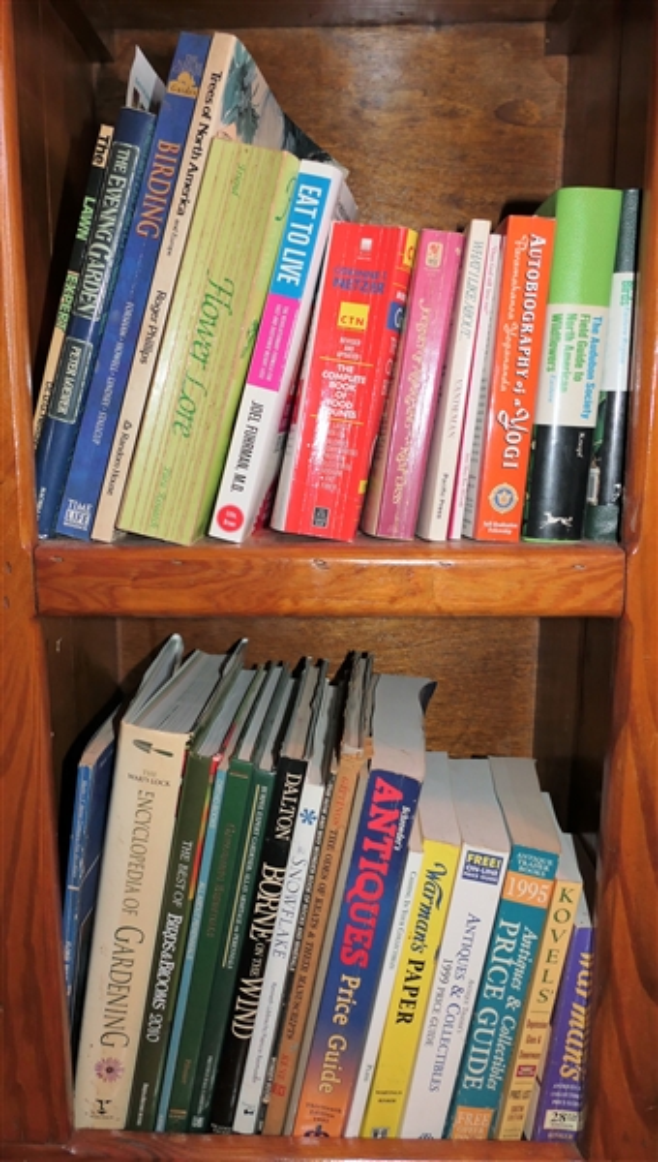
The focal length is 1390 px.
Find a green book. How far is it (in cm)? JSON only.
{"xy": [180, 895], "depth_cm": 77.9}
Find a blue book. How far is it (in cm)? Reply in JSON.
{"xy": [130, 289], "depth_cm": 74.6}
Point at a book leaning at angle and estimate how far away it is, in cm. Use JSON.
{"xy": [237, 122], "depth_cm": 75.3}
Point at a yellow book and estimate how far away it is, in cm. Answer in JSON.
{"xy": [415, 953], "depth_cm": 78.1}
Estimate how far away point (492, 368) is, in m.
0.753
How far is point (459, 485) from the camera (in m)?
0.761
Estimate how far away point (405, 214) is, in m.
0.943
